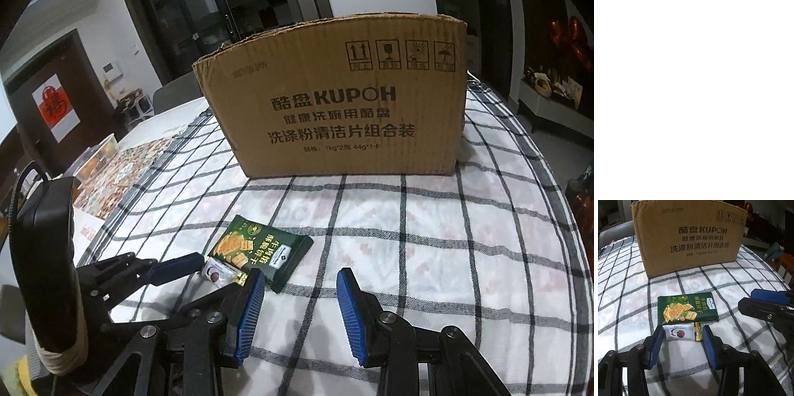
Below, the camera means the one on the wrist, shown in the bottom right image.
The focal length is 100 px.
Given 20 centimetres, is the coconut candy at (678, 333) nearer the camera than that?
Yes

